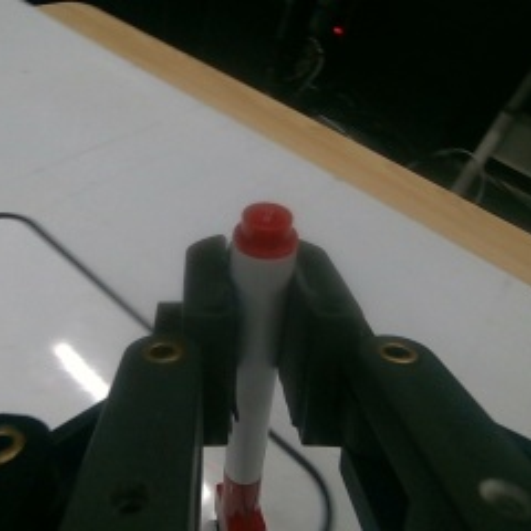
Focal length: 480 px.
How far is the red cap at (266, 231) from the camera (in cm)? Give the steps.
Real size ~ 1.1 cm
Edges: (235, 231), (295, 231)
Size in the image = 295 - 235 = 60 px
Depth = focal length * real size / size in the image = 480 * 1.1 / 60 = 8.8 cm
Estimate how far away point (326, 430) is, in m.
0.081
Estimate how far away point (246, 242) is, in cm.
8.8
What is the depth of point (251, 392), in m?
0.101
